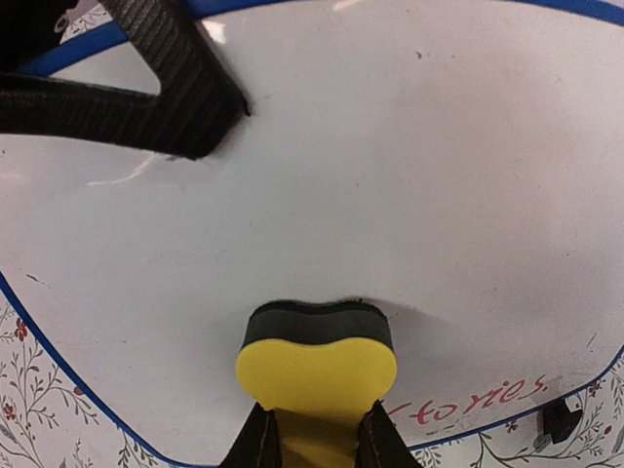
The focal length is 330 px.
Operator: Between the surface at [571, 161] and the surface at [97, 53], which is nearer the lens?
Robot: surface at [97, 53]
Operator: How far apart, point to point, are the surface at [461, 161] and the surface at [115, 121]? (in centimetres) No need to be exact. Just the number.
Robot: 7
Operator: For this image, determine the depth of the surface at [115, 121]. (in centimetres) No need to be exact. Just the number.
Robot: 5
